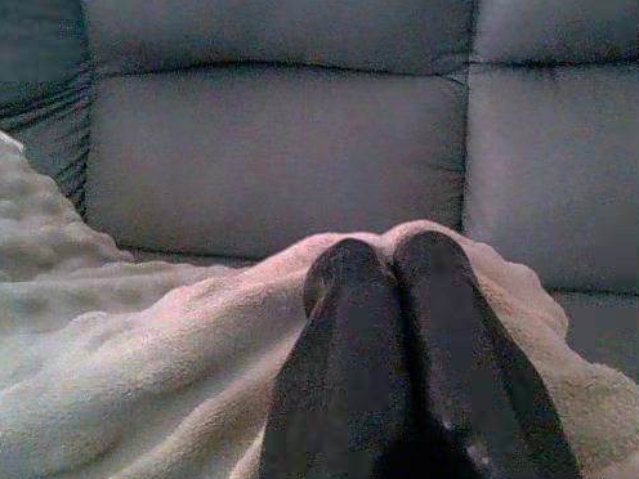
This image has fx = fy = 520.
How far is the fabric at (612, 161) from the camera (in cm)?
63.1
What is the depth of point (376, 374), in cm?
6.1
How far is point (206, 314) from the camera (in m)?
0.102
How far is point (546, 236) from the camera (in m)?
0.634
